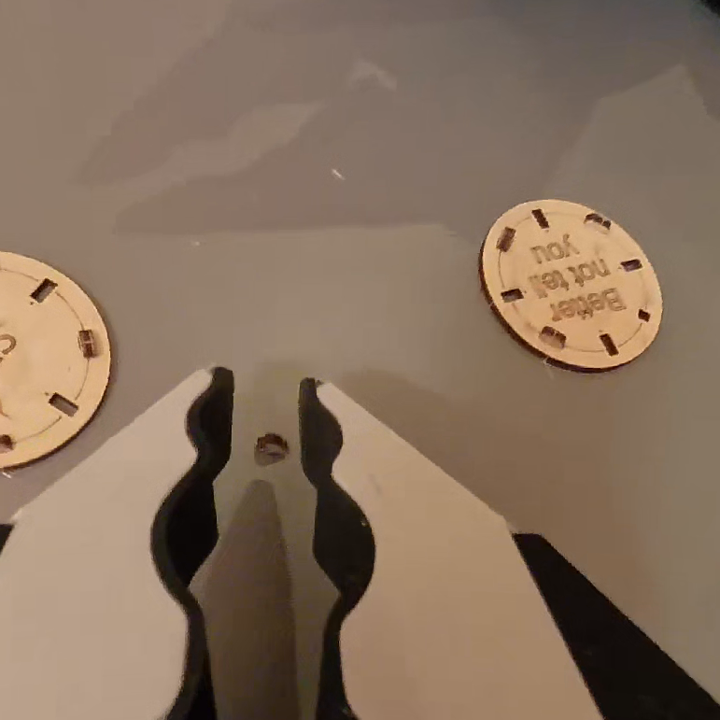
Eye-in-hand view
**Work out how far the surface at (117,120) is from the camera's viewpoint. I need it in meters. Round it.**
0.20

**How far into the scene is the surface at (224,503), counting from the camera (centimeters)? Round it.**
16

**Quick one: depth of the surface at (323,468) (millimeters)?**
124

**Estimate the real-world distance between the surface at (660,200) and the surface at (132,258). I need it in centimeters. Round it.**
16

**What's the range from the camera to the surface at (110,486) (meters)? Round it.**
0.10

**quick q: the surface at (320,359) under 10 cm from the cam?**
no

